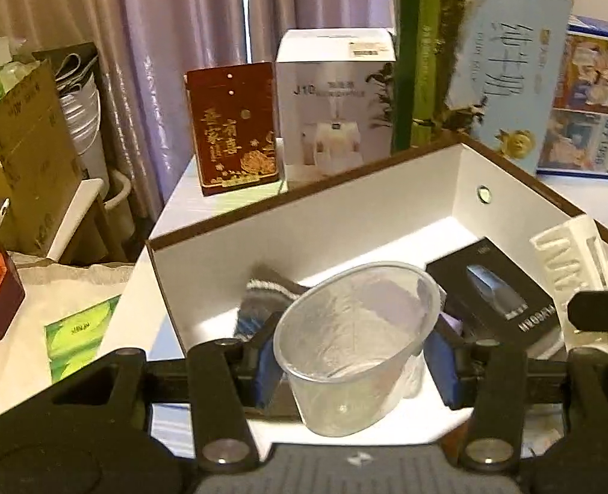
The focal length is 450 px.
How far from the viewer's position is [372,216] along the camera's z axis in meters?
0.459

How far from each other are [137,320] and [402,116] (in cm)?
37.5

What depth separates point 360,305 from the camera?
14.5 cm

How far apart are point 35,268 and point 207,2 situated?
943mm

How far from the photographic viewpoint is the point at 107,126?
1.485 metres

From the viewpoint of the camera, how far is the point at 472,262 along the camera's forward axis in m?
0.409

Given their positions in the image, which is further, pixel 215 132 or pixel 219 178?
pixel 219 178

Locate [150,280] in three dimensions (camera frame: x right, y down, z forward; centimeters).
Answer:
(-17.3, 3.9, 48.3)

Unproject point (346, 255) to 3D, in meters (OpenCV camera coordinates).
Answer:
(0.045, 0.009, 0.474)

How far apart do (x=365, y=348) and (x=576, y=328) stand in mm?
110

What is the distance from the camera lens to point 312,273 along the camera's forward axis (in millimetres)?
464

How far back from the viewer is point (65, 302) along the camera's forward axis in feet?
2.705

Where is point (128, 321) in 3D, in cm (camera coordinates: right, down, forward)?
(-18.5, 7.9, 44.3)

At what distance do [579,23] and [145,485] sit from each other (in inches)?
24.60

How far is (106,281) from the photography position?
0.856 metres

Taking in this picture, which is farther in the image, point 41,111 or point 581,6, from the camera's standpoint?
point 41,111

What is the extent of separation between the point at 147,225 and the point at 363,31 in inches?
54.29

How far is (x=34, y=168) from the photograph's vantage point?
0.995m

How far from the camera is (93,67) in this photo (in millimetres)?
1282

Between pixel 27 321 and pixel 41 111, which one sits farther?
pixel 41 111

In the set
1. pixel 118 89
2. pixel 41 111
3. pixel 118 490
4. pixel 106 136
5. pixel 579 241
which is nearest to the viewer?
pixel 118 490

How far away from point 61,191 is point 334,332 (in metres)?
1.239

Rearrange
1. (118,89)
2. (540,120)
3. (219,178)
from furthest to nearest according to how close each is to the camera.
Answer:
(118,89), (219,178), (540,120)
